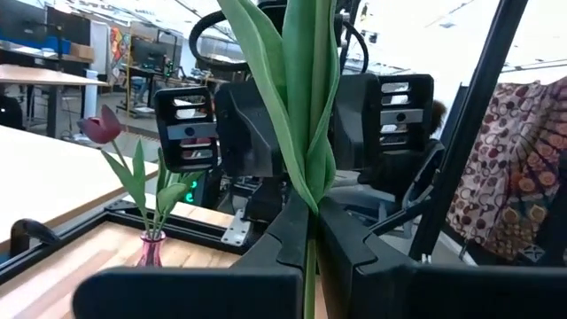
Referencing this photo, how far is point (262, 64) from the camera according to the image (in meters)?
0.097

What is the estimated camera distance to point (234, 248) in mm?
670

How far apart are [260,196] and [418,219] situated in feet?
1.178

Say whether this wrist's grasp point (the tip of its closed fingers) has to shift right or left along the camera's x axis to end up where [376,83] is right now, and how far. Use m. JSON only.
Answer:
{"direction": "right", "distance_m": 0.045}

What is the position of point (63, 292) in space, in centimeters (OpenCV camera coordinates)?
(-36.4, 21.5, 46.5)

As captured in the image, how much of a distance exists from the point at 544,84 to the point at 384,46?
2.922 meters

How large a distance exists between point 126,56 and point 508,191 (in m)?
5.713

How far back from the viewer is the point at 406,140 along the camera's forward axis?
19.5 cm

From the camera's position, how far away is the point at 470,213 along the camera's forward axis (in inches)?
113.96

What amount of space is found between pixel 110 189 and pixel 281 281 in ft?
3.173

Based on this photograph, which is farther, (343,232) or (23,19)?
(23,19)

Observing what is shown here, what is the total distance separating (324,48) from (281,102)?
0.075 feet

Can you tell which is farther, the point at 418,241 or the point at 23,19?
the point at 23,19

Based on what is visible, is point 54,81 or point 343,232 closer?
point 343,232

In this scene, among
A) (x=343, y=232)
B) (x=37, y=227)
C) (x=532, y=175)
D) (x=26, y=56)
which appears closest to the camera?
(x=343, y=232)

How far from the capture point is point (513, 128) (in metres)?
2.605

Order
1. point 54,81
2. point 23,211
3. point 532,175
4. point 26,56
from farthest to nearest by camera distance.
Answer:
1. point 26,56
2. point 54,81
3. point 532,175
4. point 23,211

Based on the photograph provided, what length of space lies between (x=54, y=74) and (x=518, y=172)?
180.58 inches

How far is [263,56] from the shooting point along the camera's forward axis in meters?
0.097

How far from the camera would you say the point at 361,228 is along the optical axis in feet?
0.254

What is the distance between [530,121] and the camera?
7.896 ft

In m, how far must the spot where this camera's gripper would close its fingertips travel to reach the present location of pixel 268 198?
0.537

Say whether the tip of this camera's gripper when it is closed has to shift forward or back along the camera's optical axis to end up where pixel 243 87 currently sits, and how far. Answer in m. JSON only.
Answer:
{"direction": "forward", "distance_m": 0.061}

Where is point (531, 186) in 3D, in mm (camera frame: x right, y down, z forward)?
(1917, 193, 2213)

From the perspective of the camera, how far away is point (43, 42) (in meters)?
3.675

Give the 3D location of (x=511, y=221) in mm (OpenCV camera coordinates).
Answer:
(1864, 496, 2337)

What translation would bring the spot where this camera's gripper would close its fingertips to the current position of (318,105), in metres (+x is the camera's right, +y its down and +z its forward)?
(0.001, -0.038, -0.010)
